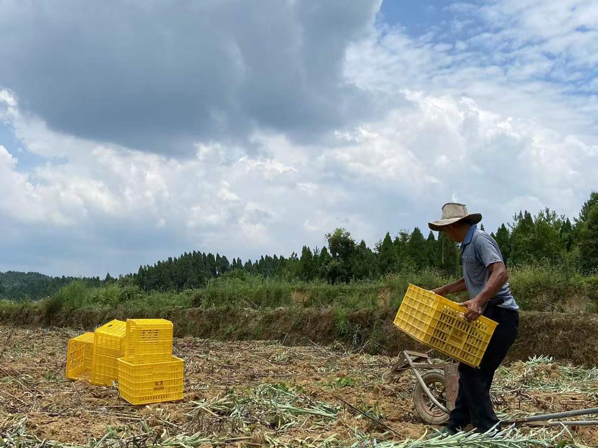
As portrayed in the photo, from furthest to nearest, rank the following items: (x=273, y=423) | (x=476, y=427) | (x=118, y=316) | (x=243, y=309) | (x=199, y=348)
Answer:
1. (x=118, y=316)
2. (x=243, y=309)
3. (x=199, y=348)
4. (x=273, y=423)
5. (x=476, y=427)

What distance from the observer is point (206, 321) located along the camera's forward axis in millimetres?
17322

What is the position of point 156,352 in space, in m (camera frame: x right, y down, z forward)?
(-1.47, 1.32, 6.03)

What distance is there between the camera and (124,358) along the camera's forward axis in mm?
6073

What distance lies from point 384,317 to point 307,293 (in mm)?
4603

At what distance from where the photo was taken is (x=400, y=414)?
209 inches

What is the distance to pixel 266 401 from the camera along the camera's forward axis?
5540 mm

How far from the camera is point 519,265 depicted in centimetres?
1598

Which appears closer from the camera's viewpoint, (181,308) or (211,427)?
(211,427)

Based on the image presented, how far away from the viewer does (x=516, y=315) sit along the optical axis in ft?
14.3

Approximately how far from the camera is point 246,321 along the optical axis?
638 inches

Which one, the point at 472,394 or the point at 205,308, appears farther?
the point at 205,308

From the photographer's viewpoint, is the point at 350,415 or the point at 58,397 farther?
the point at 58,397

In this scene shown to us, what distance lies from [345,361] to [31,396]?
530 centimetres

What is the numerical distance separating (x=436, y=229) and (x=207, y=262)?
52538mm

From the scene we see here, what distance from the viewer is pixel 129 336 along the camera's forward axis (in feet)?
19.5

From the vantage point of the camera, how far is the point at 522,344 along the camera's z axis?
11.1m

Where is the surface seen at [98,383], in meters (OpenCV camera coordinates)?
(-2.36, 1.87, 6.88)

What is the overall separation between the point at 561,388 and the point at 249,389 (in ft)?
11.4

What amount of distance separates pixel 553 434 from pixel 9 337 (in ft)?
43.2

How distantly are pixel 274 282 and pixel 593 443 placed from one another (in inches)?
578

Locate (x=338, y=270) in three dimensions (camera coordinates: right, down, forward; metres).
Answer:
(2.09, 2.43, 30.67)

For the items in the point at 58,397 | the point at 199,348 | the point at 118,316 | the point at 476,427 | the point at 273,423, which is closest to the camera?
the point at 476,427
